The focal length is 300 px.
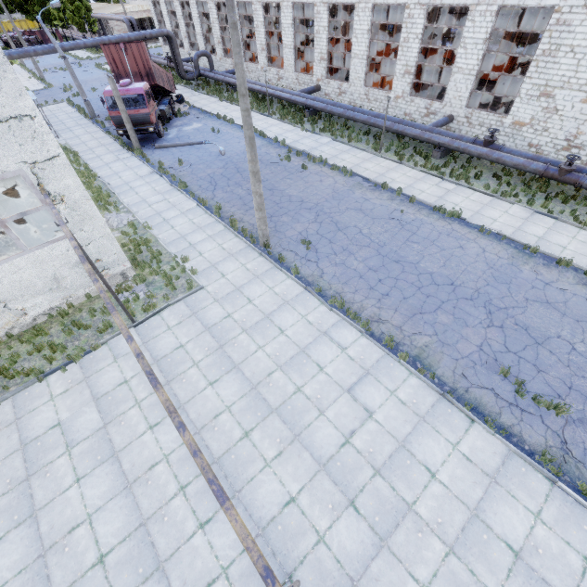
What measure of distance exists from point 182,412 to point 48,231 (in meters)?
8.23

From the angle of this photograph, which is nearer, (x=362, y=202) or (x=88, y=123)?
(x=362, y=202)

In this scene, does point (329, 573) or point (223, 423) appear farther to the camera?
point (223, 423)

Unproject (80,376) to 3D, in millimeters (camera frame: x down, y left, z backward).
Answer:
(2777, 7092, -9873)

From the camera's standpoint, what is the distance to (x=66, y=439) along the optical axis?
8.51m

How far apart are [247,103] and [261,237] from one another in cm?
538

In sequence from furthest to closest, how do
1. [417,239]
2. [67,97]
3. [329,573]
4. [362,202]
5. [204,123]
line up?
[67,97] → [204,123] → [362,202] → [417,239] → [329,573]

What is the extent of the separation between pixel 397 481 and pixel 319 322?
5.32m

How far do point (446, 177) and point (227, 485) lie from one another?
1901 centimetres

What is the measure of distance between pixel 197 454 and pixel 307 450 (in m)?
4.95

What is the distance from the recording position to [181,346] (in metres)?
10.5

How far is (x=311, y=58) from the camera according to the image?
31.6 m

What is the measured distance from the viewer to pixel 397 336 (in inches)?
408

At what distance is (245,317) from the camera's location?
11250mm

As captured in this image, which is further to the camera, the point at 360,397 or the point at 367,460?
the point at 360,397

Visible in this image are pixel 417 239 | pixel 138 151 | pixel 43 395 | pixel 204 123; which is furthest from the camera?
pixel 204 123

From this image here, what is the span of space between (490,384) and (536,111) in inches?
730

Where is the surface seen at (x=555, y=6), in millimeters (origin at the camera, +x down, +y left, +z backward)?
(-14858, -13524, -15325)

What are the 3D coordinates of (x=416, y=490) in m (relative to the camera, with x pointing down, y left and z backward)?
(4.85, -3.05, -7.34)

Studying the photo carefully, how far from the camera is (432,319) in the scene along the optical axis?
1079cm

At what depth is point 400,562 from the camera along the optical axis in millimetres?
6465

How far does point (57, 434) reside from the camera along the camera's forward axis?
28.3 feet

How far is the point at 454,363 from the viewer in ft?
31.4
